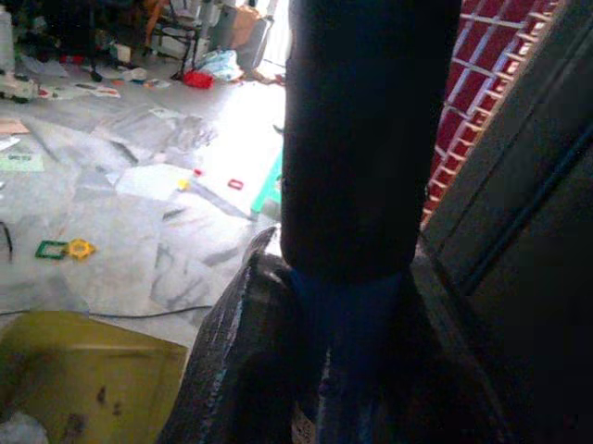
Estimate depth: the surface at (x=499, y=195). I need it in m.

0.442

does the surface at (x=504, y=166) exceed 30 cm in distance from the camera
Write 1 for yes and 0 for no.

1

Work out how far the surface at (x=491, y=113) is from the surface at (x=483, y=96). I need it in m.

0.038

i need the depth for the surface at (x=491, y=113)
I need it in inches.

16.5

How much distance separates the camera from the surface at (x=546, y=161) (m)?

0.413

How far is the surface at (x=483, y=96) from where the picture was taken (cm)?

44.5

